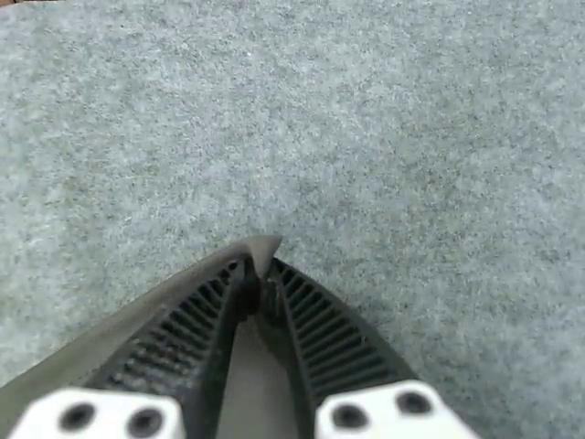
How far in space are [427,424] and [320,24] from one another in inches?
7.60

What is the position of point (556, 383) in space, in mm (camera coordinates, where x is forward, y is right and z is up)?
(164, 106, -67)

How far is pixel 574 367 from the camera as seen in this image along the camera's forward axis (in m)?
0.166

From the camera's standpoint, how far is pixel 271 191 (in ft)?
0.610

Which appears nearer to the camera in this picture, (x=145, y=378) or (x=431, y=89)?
(x=145, y=378)

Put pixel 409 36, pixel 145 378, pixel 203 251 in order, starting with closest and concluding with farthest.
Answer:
pixel 145 378 < pixel 203 251 < pixel 409 36

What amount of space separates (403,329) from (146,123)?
0.476ft

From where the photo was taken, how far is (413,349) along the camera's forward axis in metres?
0.167

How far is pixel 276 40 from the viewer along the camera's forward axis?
208 mm

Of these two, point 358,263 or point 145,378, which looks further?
point 358,263

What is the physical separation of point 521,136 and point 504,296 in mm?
77

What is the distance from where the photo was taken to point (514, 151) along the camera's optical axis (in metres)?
0.195

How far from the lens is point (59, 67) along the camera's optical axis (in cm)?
20.2

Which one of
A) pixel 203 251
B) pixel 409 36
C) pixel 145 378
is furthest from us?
pixel 409 36

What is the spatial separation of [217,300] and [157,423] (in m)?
0.042

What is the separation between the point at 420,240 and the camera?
0.181 m

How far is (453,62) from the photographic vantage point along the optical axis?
20.9 centimetres

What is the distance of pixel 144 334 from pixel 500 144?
6.95 inches

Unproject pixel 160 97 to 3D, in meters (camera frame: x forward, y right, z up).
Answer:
(0.197, -0.060, 0.055)

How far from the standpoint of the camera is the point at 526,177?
0.626 ft

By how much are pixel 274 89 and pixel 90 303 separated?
0.125 meters

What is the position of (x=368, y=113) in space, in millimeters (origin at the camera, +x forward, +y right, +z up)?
(199, 39, 48)
